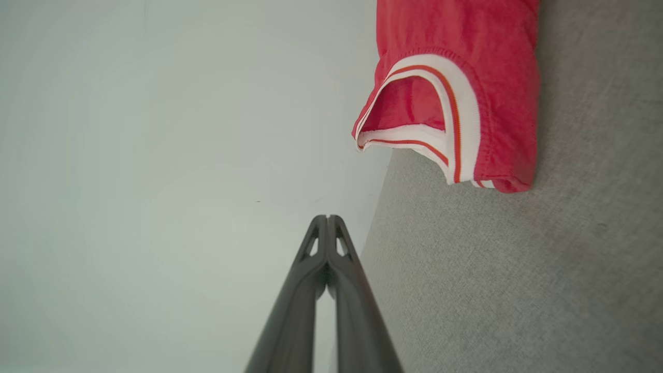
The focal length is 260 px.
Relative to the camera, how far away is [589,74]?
129 mm

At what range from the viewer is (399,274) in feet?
1.06

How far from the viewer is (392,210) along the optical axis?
0.38 metres

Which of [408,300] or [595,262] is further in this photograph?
[408,300]

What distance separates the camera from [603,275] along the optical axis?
0.363 feet

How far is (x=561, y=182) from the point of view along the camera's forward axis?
13.6cm

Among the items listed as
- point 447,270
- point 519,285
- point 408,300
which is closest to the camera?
point 519,285

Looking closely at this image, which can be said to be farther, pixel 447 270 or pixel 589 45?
pixel 447 270

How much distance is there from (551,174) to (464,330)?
4.90 inches

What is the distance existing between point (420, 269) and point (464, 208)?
89 mm

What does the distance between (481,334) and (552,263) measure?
0.07m

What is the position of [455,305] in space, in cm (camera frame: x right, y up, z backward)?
(10.1, -8.1, -20.5)

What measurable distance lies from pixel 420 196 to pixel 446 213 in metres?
0.06

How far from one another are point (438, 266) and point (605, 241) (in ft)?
0.43

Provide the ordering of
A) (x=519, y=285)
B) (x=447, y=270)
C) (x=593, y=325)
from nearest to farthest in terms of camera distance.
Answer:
(x=593, y=325), (x=519, y=285), (x=447, y=270)

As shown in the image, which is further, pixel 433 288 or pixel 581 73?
pixel 433 288

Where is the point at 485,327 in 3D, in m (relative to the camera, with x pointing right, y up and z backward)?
(0.107, -0.083, -0.172)

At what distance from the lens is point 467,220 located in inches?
8.05

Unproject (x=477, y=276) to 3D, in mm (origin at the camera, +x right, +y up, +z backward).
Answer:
(108, -52, -185)

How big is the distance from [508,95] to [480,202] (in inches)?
3.29

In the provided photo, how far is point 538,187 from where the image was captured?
0.15 meters

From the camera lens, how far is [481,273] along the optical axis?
0.18 meters

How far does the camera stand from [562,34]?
5.77 inches
